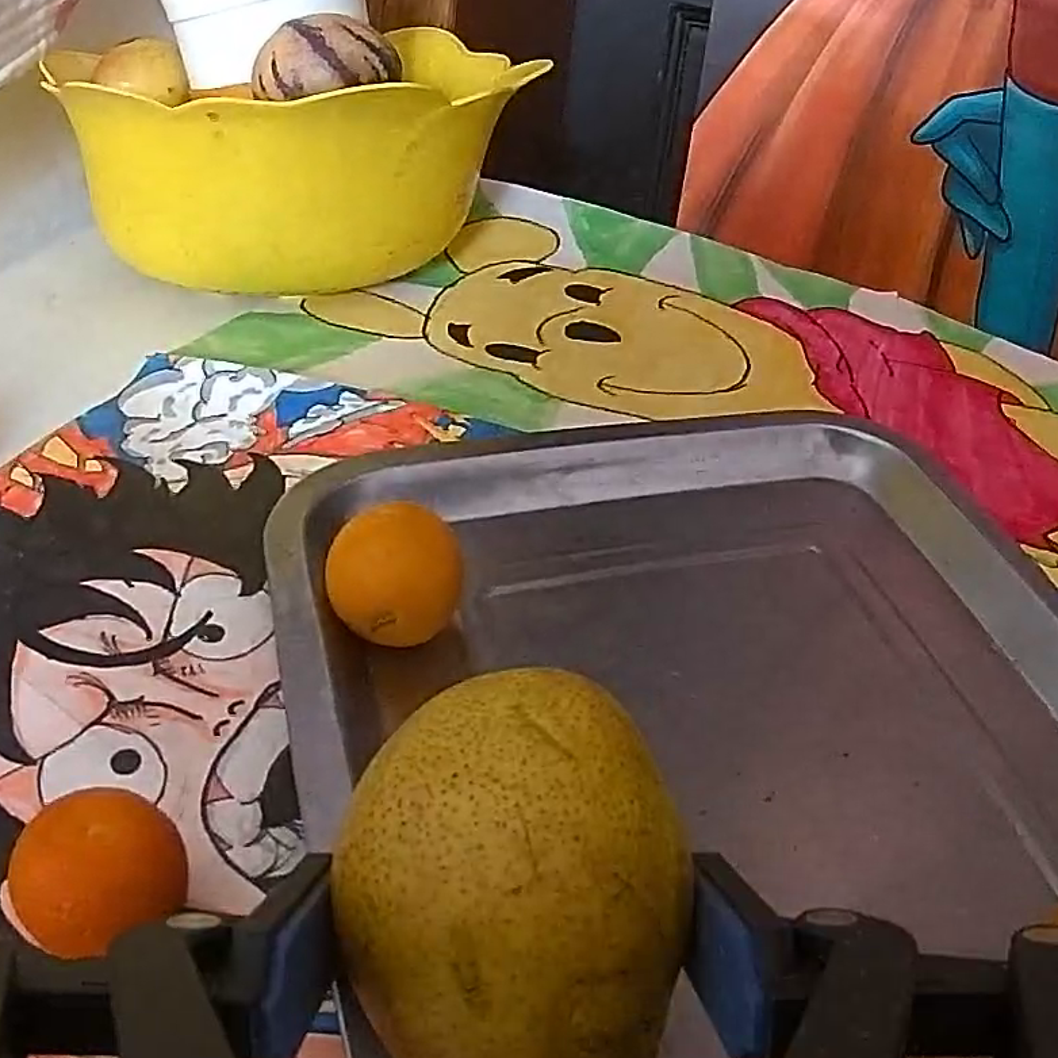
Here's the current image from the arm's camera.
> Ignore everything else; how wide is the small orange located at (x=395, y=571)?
My estimate is 3.3cm.
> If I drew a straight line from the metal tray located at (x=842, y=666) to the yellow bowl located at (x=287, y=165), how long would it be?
Approximately 25.8cm.
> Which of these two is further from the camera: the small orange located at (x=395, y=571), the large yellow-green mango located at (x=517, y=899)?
The small orange is further.
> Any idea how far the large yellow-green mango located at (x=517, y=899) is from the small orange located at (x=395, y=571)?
The distance is about 12.5cm.
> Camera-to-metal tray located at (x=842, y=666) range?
I'd say 25.0cm.
